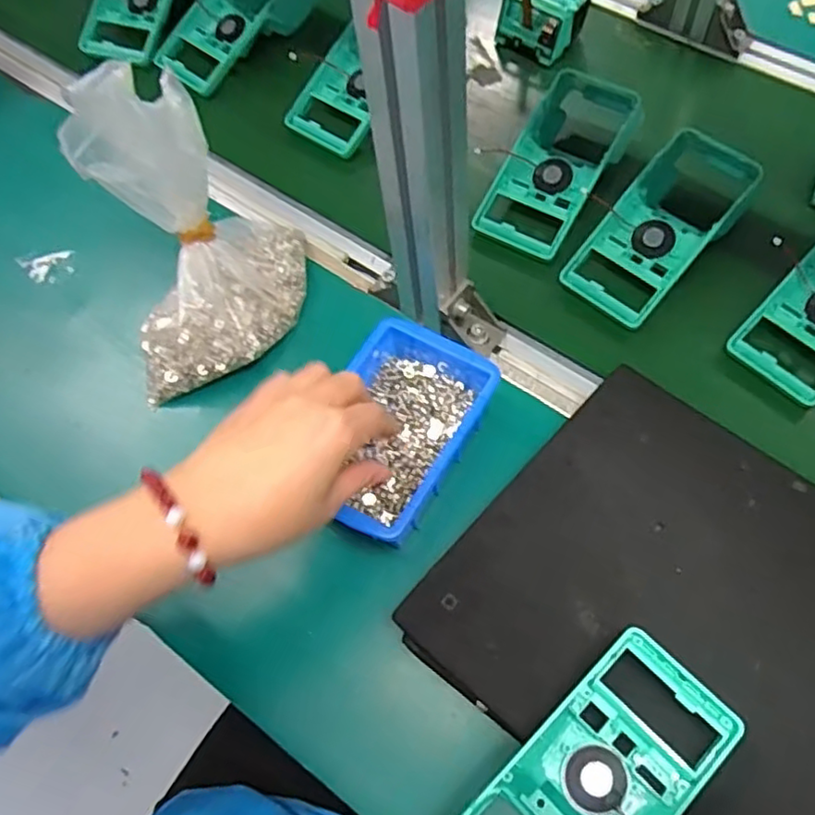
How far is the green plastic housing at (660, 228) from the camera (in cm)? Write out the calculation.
Edge pixels: (731, 147), (592, 307)
Real size ≈ 17.9 cm
Apparent size = √((731 - 592)² + (307 - 147)²) = 212 px
Focal length ≈ 640 px
Distance from the camera = focal length · real size / apparent size = 640 · 17.9 / 212 = 54.0 cm
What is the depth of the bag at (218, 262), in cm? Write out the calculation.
Edge pixels: (115, 60), (225, 376)
Real size ≈ 23.6 cm
Apparent size = √((225 - 115)² + (376 - 60)²) = 335 px
Distance from the camera = focal length · real size / apparent size = 640 · 23.6 / 335 = 45.1 cm
